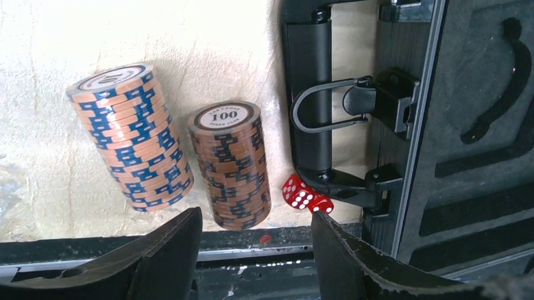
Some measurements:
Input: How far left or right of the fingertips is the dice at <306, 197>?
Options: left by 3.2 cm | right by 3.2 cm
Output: right by 3.2 cm
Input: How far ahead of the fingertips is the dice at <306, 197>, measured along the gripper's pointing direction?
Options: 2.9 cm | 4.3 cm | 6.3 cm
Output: 4.3 cm
